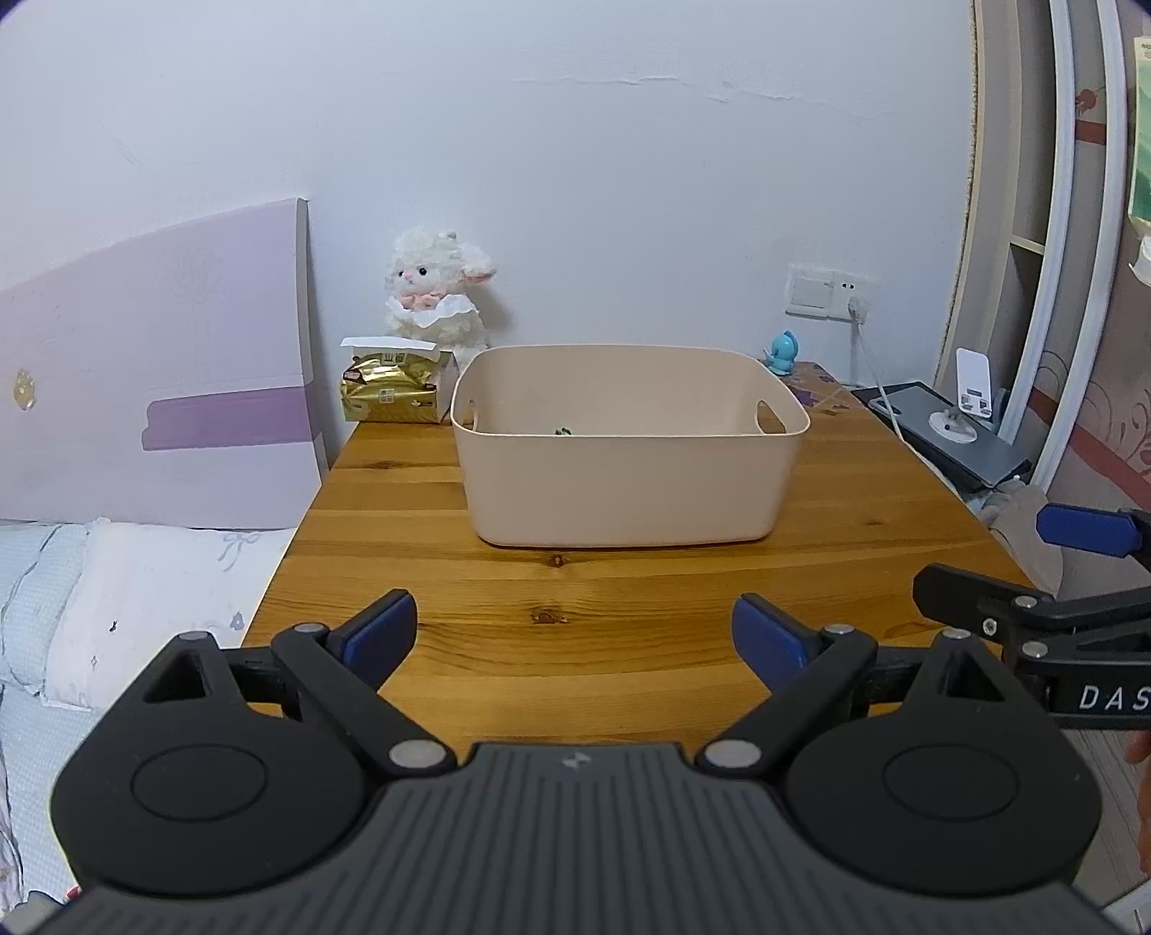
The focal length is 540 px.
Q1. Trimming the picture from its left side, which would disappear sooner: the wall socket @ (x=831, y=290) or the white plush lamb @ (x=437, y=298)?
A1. the white plush lamb

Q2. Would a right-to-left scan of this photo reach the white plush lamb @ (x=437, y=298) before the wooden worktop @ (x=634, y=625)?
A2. no

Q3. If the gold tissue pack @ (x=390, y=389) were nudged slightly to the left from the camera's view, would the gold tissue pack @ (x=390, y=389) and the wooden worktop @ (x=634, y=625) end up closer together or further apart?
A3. further apart

